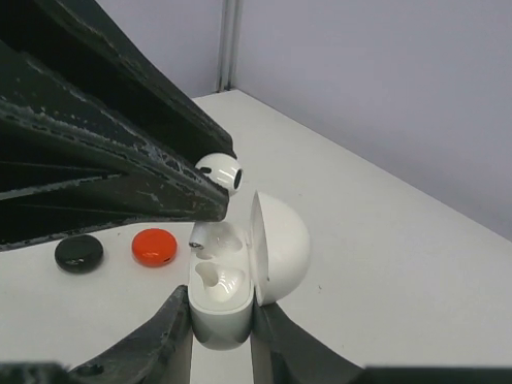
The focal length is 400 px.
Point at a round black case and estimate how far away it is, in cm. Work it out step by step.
Pixel: (81, 252)
Opposite edges: (56, 261), (102, 249)
Apparent size = √((102 − 56)² + (261 − 249)²) = 48 px
Actual size ≈ 4.6 cm
Depth = focal length × actual size / apparent size = 400 × 4.6 / 48 = 38.3 cm
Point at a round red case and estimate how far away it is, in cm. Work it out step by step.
Pixel: (153, 247)
Opposite edges: (131, 248), (178, 248)
Apparent size = 178 − 131 = 47 px
Actual size ≈ 4.9 cm
Depth = focal length × actual size / apparent size = 400 × 4.9 / 47 = 41.7 cm
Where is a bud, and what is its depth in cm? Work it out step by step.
Pixel: (220, 171)
Opposite edges: (206, 156), (239, 182)
Apparent size = √((239 − 206)² + (182 − 156)²) = 42 px
Actual size ≈ 1.4 cm
Depth = focal length × actual size / apparent size = 400 × 1.4 / 42 = 13.3 cm
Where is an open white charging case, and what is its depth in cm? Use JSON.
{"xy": [223, 297], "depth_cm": 12.0}
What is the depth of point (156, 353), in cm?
8.5
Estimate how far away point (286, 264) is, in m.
0.114
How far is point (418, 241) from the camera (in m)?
0.514
